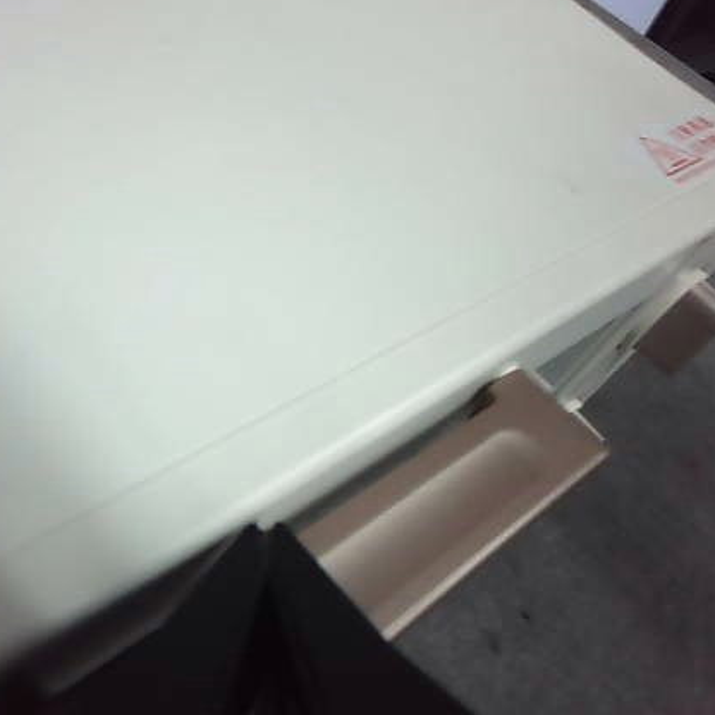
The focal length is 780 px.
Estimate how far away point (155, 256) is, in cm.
15.2
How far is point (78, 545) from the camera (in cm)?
11.4
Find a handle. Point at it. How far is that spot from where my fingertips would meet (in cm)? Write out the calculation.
Where the fingertips would meet: pixel (273, 545), depth ≈ 12.3 cm
Handle: pixel (461, 495), depth ≈ 14.7 cm
Forward = object depth - fingertip depth = 14.7 - 12.3 = 2.4 cm
Right of the fingertips ≈ 3.6 cm
Down from the fingertips ≈ -0.4 cm
Straight-line distance = sqrt(forward^2 + right^2 + down^2) = sqrt(2.4^2 + 3.6^2 + (-0.4)^2) = 4.3 cm
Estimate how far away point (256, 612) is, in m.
0.101
